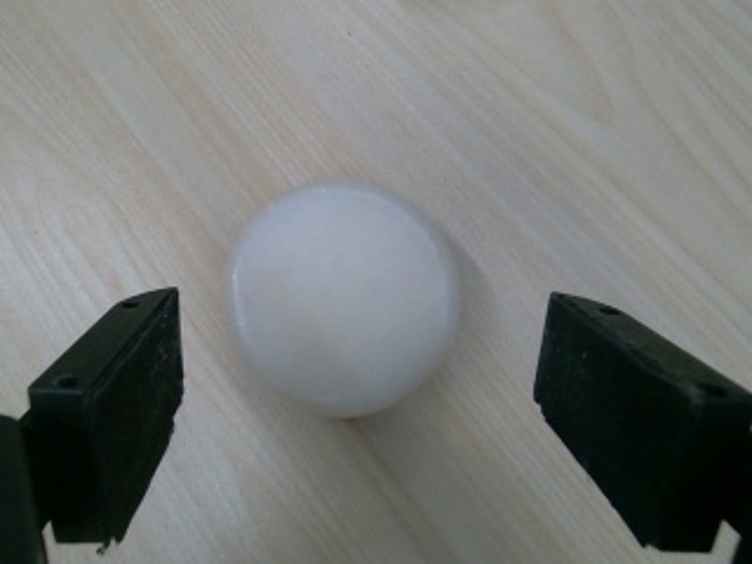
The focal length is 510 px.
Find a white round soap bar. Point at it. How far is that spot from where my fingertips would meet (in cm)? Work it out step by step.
Where the fingertips would meet: at (349, 311), depth: about 11.2 cm
White round soap bar: at (341, 299), depth: about 13.3 cm
Forward = object depth - fingertip depth = 13.3 - 11.2 = 2.1 cm
Right of the fingertips: about 0.0 cm
Down from the fingertips: about -0.2 cm
Total distance = sqrt(forward^2 + right^2 + down^2) = sqrt(2.1^2 + 0.0^2 + (-0.2)^2) = 2.1 cm
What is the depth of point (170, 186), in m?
0.176
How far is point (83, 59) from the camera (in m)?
0.184
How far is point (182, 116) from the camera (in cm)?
18.0
